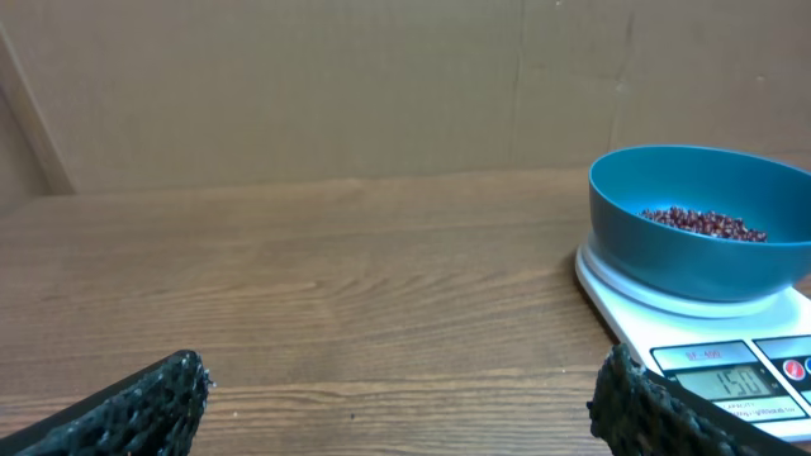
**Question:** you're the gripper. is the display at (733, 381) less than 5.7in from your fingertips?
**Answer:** No

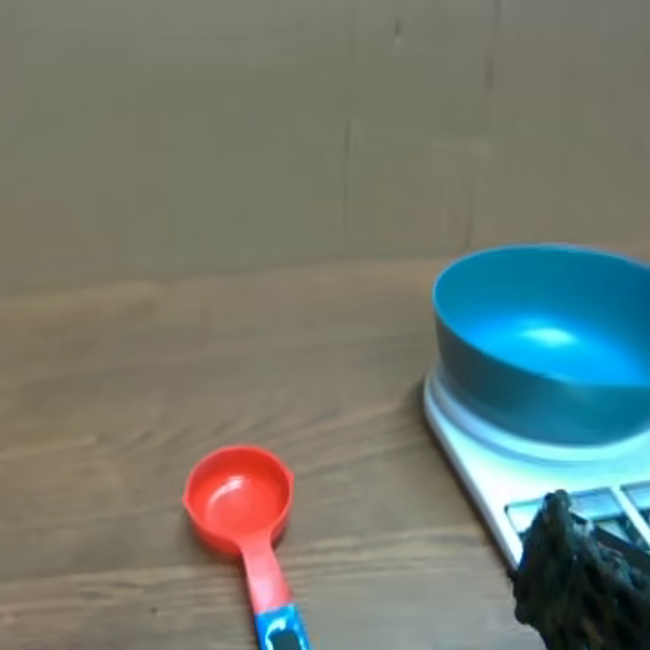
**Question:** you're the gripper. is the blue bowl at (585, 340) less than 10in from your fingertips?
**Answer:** No

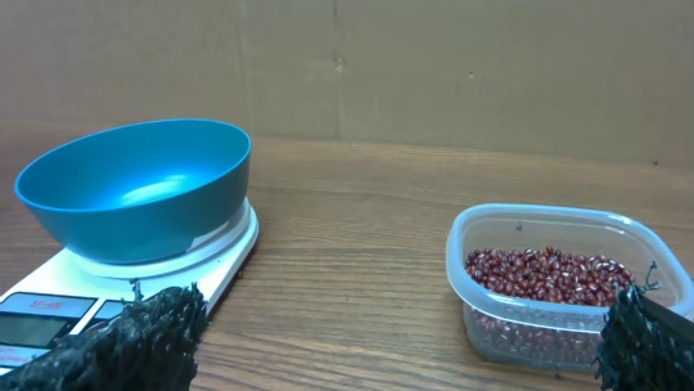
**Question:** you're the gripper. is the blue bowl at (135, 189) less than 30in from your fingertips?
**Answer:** Yes

